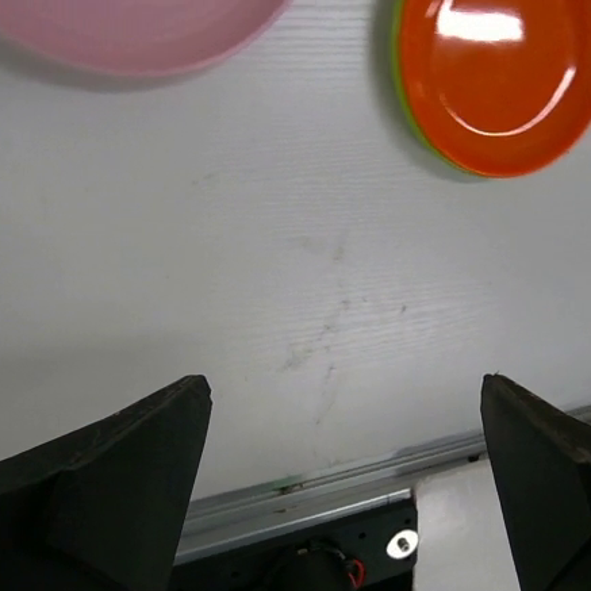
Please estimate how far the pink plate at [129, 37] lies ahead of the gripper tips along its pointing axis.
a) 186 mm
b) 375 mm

a

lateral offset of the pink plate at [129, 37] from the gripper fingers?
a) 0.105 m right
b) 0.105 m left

b

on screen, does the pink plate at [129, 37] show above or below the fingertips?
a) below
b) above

b

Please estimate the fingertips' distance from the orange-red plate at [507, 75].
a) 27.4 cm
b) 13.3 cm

a

